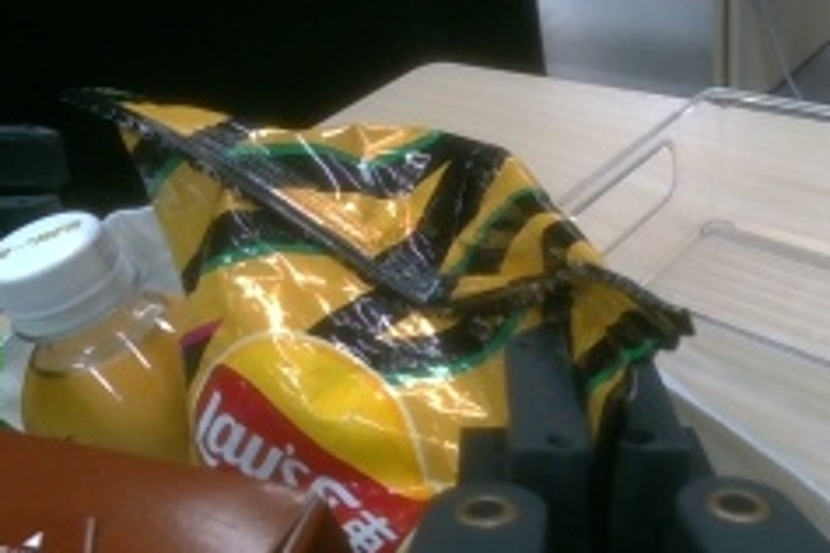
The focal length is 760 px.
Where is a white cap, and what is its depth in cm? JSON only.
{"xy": [54, 271], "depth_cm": 17.0}
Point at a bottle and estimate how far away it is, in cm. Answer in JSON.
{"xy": [106, 372], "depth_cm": 18.4}
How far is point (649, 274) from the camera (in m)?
0.395
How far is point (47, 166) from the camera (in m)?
0.313
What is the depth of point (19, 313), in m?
0.174
